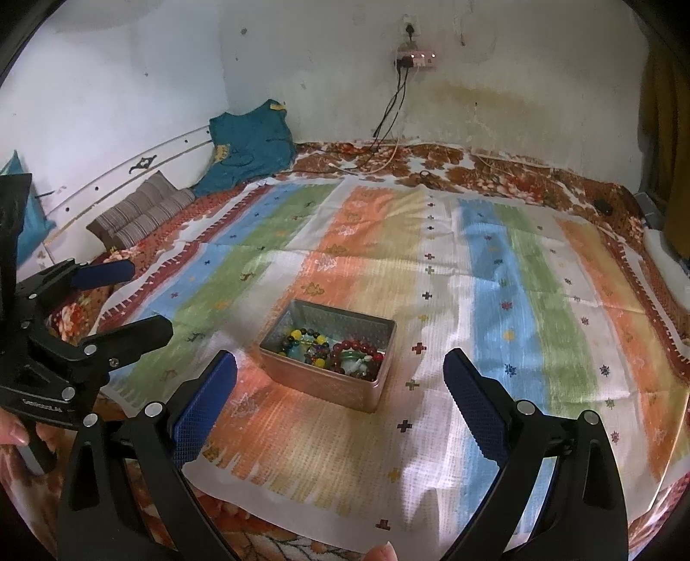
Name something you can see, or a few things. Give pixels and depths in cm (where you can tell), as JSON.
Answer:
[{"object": "tin", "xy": [328, 389], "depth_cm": 27.4}, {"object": "red bracelet", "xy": [358, 346]}]

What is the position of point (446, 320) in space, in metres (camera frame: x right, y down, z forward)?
(0.152, 0.057, 0.373)

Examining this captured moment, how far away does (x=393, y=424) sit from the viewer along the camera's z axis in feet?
0.839

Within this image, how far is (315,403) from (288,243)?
36.7 cm

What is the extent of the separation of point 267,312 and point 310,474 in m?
0.257

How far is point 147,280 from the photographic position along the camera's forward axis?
19.35 inches

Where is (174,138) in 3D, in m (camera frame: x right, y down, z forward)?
(-0.760, -0.642, 0.877)

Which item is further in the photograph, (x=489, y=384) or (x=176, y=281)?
(x=176, y=281)

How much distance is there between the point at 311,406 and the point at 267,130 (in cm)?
117.7

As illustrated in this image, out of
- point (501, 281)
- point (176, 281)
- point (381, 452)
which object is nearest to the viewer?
point (381, 452)

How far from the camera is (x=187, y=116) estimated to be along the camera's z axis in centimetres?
89.9

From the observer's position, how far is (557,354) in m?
0.299

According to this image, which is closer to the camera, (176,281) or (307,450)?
(307,450)

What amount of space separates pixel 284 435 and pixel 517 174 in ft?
3.451

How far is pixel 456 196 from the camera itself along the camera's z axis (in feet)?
2.347

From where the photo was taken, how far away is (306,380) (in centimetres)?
28.1

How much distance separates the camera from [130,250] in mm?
608

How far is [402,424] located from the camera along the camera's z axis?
9.95 inches
